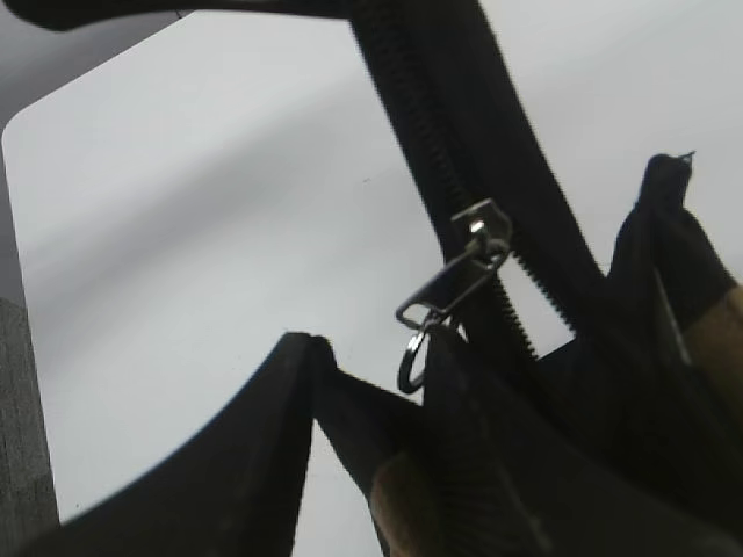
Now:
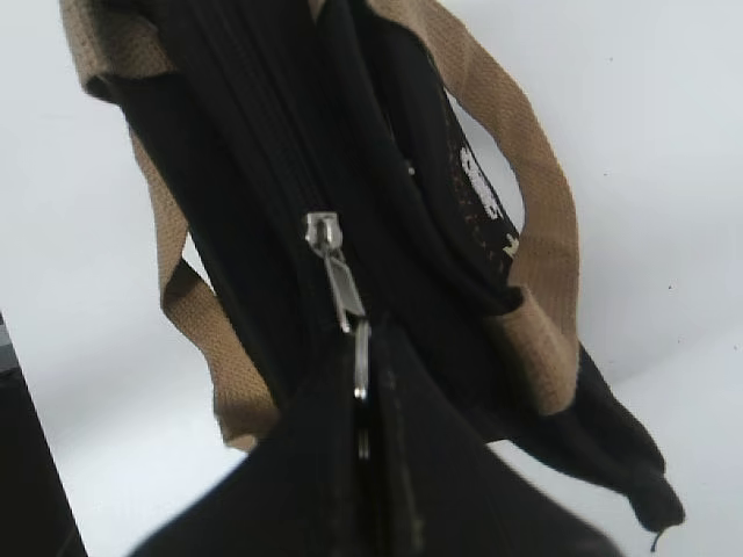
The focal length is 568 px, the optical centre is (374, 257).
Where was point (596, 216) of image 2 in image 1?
out of view
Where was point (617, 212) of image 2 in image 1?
out of view
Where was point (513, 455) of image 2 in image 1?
out of view
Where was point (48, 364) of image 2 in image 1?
out of view
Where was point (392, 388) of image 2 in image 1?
on the gripper
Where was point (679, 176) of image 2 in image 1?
out of view
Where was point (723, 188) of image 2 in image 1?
out of view
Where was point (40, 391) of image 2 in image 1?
out of view
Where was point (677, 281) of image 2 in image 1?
out of view
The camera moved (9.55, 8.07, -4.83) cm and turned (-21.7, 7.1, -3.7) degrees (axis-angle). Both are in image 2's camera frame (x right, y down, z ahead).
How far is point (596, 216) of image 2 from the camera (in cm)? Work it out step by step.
Match in image 1: out of view, so can't triangulate
Depth ≈ 32.4 cm
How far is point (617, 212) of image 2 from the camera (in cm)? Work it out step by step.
Match in image 1: out of view, so can't triangulate
Depth ≈ 32.3 cm
